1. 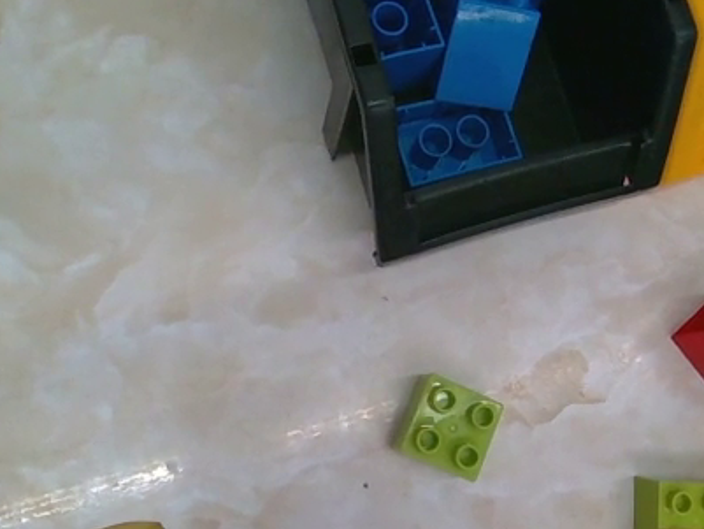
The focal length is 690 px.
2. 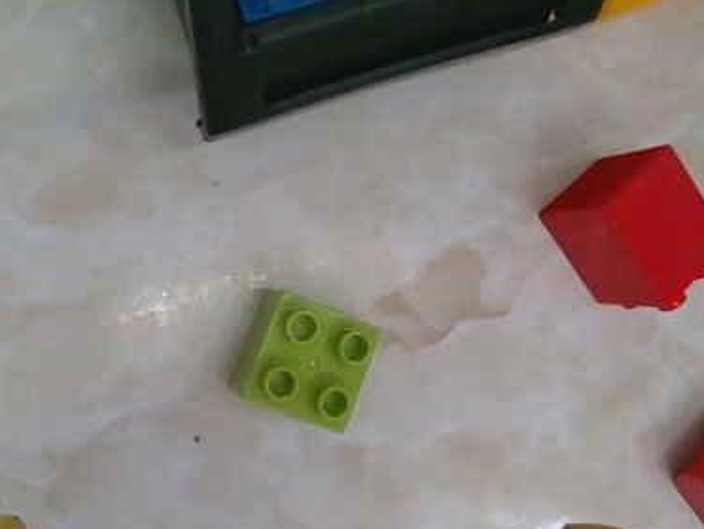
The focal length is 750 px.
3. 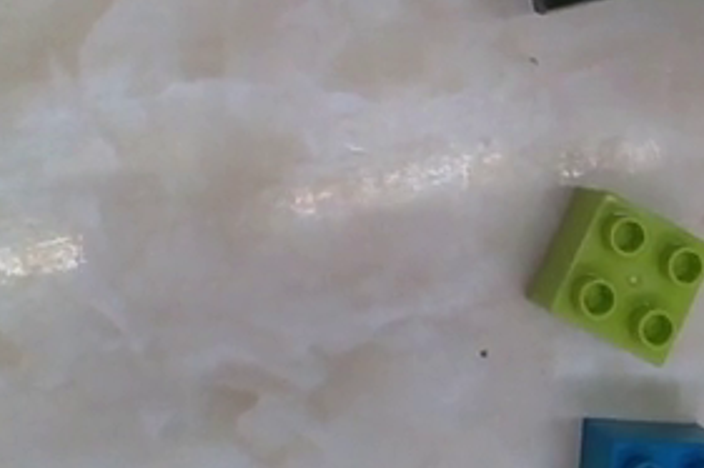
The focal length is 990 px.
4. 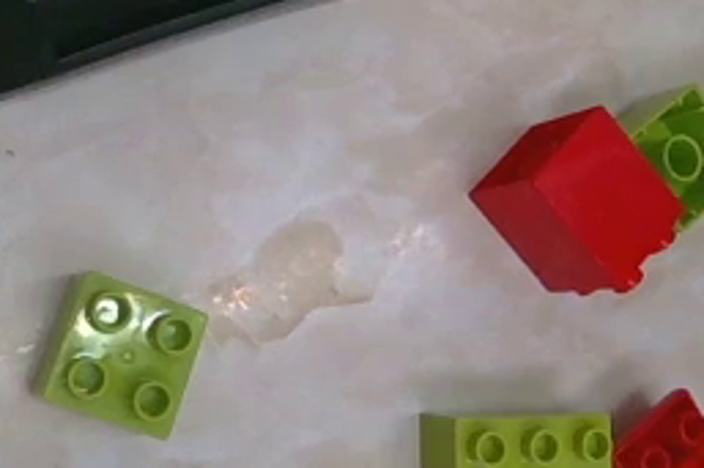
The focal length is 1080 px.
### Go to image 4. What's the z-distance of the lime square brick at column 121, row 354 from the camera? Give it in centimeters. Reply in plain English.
The camera depth at the lime square brick at column 121, row 354 is 25.1cm.

